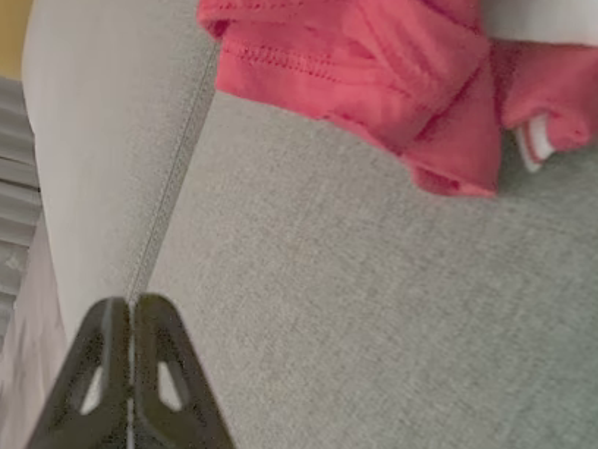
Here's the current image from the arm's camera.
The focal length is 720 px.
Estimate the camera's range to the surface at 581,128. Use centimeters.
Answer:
14.9 cm.
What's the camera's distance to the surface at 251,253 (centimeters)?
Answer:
28.7 cm.
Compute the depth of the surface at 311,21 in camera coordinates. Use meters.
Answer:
0.198 m.
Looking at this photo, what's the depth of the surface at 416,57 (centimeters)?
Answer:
16.4 cm.
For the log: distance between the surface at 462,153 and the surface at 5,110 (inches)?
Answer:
142.8 in.
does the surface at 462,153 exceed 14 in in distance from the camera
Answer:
No.
